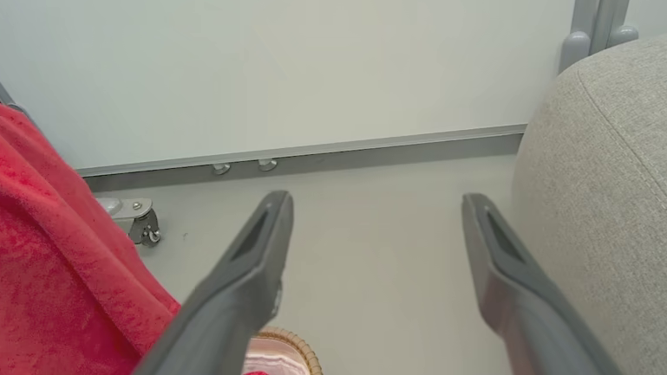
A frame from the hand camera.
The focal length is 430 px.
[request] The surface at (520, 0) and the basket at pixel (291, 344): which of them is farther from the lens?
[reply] surface at (520, 0)
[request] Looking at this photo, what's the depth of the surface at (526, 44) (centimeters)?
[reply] 62.7
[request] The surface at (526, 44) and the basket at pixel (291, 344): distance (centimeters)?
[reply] 54.4
